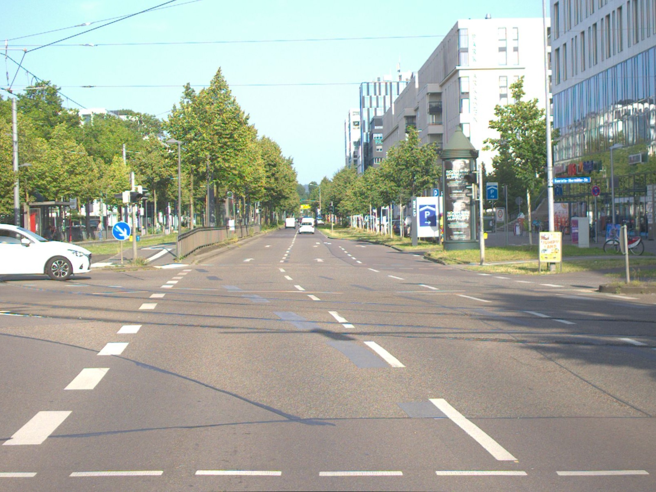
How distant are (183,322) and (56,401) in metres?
8.65

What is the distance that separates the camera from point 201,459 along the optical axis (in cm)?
866

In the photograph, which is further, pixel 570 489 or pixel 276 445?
pixel 276 445

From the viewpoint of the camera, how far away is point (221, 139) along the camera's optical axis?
6622cm

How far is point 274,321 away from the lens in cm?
2001

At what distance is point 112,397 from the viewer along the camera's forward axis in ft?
38.5

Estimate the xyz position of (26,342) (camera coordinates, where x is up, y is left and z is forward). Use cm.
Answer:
(-116, 365, 1695)

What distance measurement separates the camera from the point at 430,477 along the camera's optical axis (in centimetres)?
821

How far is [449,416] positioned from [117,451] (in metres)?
2.76

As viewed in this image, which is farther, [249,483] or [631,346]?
[631,346]

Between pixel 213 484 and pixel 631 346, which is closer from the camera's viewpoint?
pixel 213 484

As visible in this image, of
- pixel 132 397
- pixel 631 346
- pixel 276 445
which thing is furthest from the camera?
pixel 631 346

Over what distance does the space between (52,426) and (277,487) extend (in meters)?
2.78

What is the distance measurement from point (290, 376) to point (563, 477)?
5.16 metres

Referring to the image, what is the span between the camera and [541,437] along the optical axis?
9.64 metres

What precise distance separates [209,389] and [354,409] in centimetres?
183

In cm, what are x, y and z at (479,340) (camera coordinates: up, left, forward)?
(-112, -181, 1687)

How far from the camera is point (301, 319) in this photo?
20.5 meters

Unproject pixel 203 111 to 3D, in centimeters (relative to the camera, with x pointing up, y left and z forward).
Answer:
(614, 573, 6450)

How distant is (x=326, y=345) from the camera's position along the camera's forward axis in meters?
16.1

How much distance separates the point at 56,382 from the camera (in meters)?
12.8

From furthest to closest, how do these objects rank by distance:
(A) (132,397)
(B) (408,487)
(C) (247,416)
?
(A) (132,397) → (C) (247,416) → (B) (408,487)

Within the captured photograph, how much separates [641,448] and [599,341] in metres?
7.15
